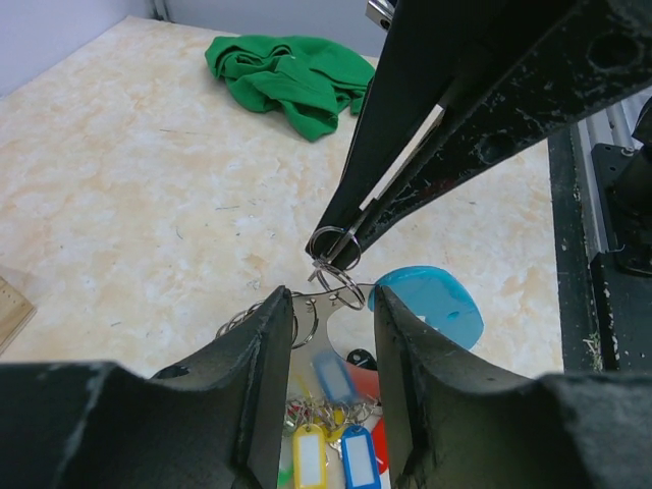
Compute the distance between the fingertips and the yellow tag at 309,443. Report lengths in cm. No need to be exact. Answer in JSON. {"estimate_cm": 17}
